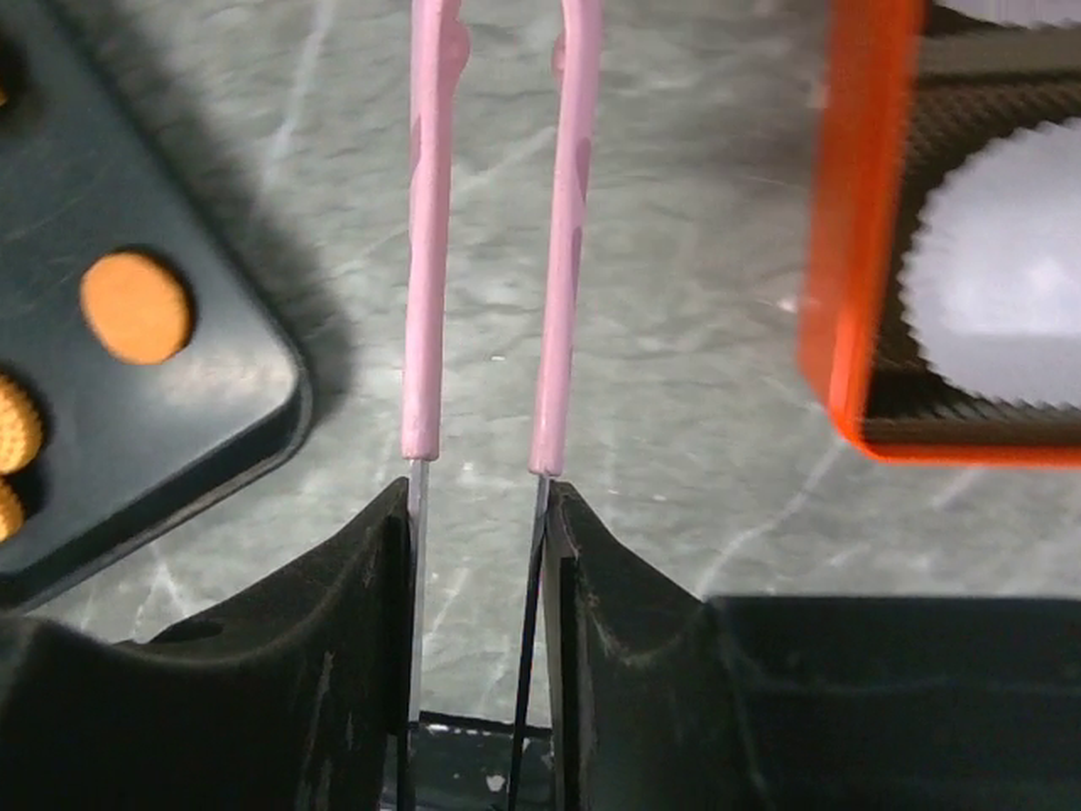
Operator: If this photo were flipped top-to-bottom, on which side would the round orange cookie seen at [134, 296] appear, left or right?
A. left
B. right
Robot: A
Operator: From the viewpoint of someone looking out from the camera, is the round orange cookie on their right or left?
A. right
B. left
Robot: B
